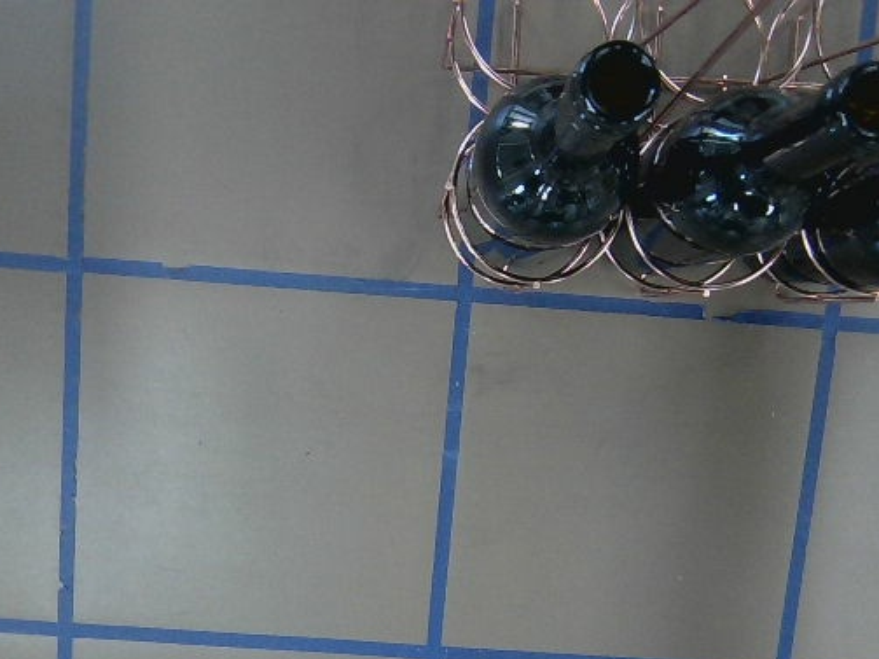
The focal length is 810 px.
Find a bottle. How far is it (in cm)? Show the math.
Pixel: (553, 166)
Opposite edges: (485, 120), (637, 161)
Span in the image = sqrt((637 - 485)**2 + (161 - 120)**2) = 157 px
Physical span ~ 6.7 cm
Distance from the camera = focal length * physical span / span in the image = 810 * 6.7 / 157 = 34.6 cm
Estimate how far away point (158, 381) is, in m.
0.516
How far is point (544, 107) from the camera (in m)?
0.327
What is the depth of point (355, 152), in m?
0.501
